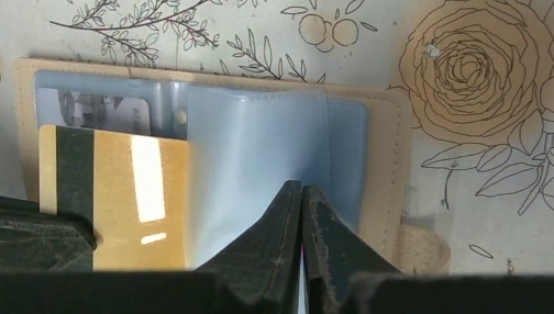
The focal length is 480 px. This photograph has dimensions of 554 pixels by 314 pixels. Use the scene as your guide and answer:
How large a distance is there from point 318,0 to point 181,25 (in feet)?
0.166

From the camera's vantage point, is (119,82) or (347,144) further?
(119,82)

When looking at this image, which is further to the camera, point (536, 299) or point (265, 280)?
point (265, 280)

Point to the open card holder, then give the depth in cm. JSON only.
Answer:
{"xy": [380, 155], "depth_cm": 14.4}

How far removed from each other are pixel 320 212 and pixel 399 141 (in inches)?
1.65

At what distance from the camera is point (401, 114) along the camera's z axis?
0.139 m

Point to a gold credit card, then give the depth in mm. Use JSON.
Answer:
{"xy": [123, 197], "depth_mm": 169}

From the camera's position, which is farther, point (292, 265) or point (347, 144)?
point (347, 144)

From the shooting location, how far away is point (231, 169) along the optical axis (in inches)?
6.41

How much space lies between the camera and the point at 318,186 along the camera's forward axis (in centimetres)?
13.9

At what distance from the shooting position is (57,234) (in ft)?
0.556

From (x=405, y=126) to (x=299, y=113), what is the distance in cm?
3.3

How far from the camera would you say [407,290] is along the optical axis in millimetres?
33

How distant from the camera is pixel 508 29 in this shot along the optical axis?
0.121 m

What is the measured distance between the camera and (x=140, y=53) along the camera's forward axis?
175mm

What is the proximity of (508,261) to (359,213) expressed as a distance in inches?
1.79

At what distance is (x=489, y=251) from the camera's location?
0.450ft

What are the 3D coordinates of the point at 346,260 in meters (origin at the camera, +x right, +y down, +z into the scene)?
(0.013, 0.019, 0.085)

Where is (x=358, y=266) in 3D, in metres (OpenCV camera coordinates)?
(0.014, 0.019, 0.083)
